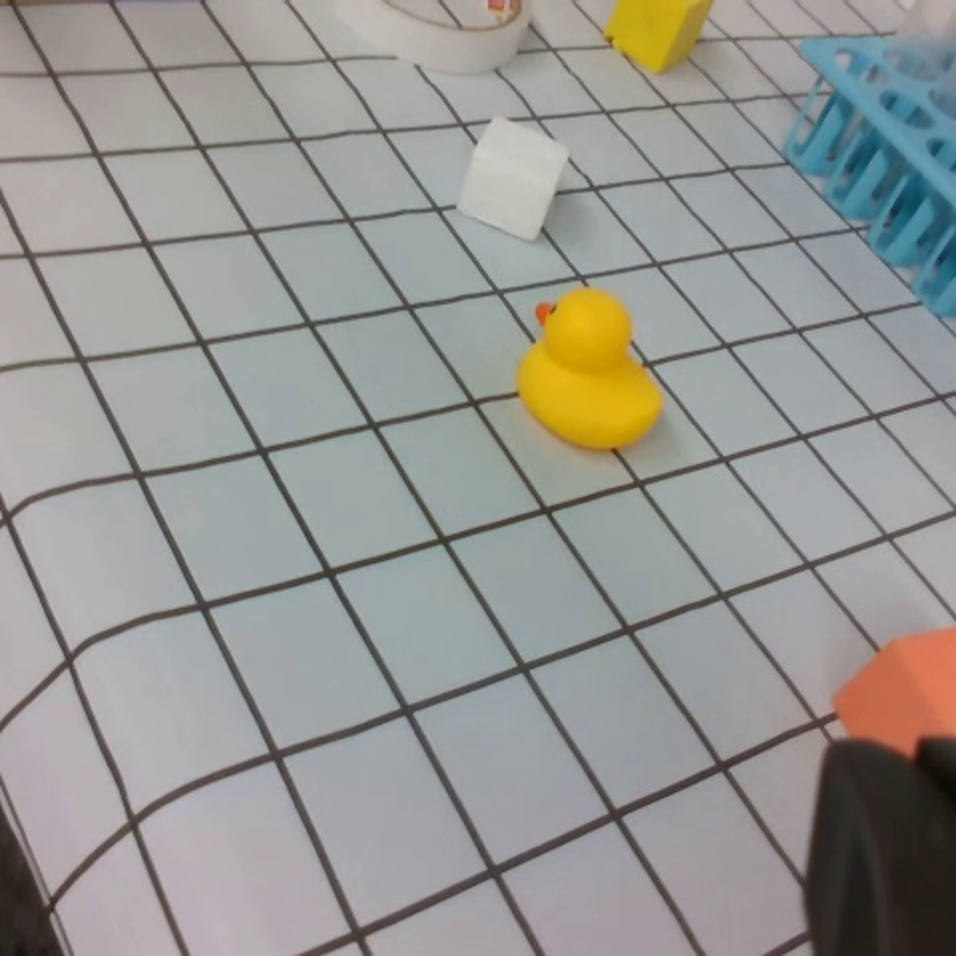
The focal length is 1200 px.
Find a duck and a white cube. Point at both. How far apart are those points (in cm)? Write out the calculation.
Duck: pixel (588, 371), depth ≈ 40.1 cm
White cube: pixel (512, 178), depth ≈ 46.2 cm
Difference in the image plane ≈ 8.3 cm
Depth difference = 46.2 - 40.1 = 6.1 cm
Straight-line distance = √(difference in the image plane² + depth difference²) = √(8.3² + 6.1²) = 10.3 cm
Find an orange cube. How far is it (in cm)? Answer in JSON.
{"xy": [947, 688], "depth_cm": 33.6}
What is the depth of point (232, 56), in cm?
49.9
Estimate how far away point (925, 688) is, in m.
0.335
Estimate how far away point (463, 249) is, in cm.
46.3
